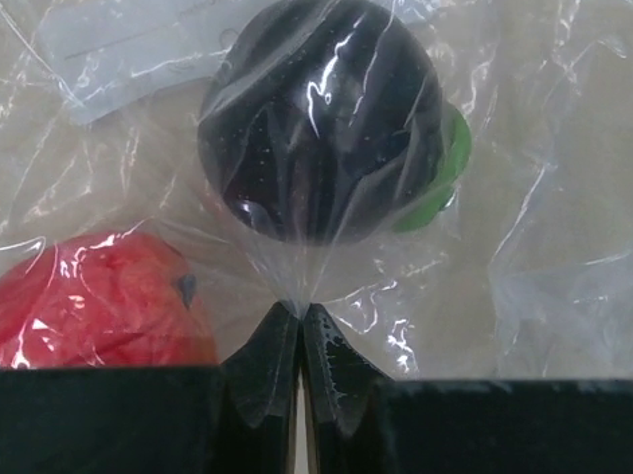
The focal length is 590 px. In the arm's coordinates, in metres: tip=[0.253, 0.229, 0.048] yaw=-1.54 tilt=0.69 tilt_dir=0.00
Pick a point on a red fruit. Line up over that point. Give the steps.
Red fruit: at (96, 305)
Where the gripper would land: (298, 269)
Error right in the image ≈ -0.044 m
Error up in the image ≈ 0.006 m (measured parallel to the ground, though from here the point appears below the landing spot)
Image right, in the arm's axes = (cos(yaw), sin(yaw)) = (cos(-1.54), sin(-1.54)) = (0.031, -1.000)
Image up, in the arm's axes = (-sin(yaw), cos(yaw)) = (1.000, 0.031)
Move = error right * image right + error up * image up = -0.044 * (0.031, -1.000) + 0.006 * (1.000, 0.031) = (0.005, 0.044) m
New position = tip + move = (0.253, 0.229) + (0.005, 0.044) = (0.258, 0.273) m
Distance to move = sqrt(0.005^2 + 0.044^2) = 0.044 m
Lined up already (within 0.02 m)? 0.044 >= 0.02, so no
